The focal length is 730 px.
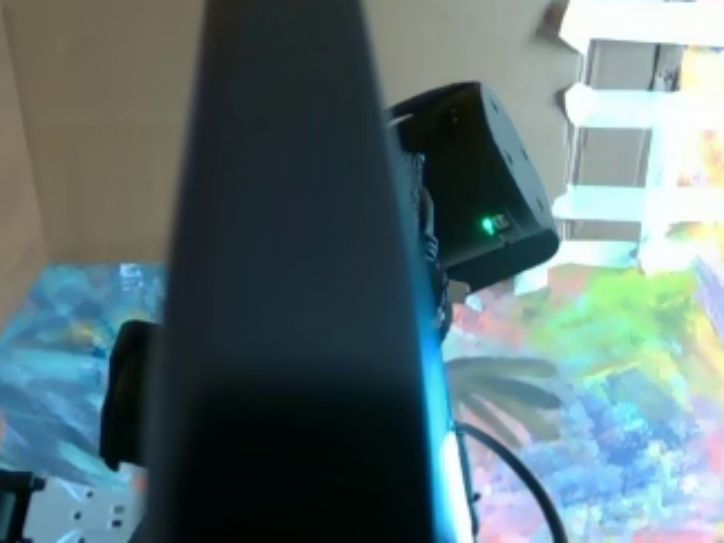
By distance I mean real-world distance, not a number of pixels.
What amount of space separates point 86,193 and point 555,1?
0.67 m

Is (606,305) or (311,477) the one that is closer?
(311,477)

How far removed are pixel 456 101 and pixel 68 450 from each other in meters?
1.13

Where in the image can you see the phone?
[280, 231]

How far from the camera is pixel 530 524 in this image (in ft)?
4.36

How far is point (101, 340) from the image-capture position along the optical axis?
1.11 m

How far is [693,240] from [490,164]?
37.83 inches

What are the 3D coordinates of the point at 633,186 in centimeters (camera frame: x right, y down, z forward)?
(36.4, -11.8, 106.2)

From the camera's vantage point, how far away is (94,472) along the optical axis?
1.21 meters

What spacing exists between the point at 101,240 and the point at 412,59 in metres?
0.50

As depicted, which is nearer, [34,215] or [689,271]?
[34,215]

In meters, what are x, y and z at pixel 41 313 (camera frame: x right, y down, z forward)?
(-0.498, 0.068, 1.072)

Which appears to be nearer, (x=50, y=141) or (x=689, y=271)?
(x=50, y=141)

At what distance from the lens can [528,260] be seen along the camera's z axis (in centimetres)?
28.3

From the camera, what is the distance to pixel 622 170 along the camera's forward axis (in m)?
1.05

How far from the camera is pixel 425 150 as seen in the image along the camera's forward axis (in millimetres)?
250

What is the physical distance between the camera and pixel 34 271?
3.137ft

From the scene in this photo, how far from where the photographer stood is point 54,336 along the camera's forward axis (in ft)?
3.58
